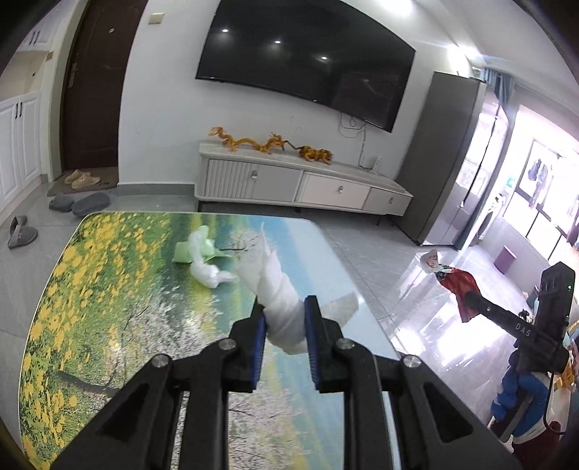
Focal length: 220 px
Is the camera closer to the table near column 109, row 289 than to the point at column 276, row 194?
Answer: yes
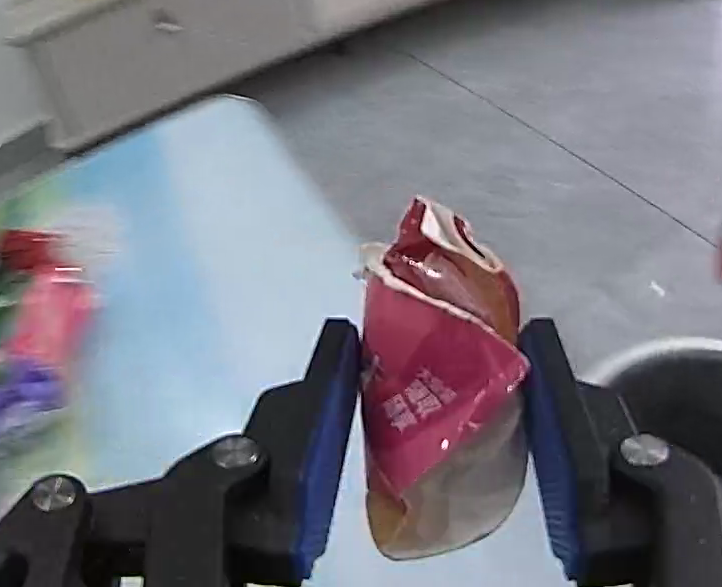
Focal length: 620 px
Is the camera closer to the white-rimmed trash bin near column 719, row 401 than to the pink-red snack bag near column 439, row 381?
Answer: no
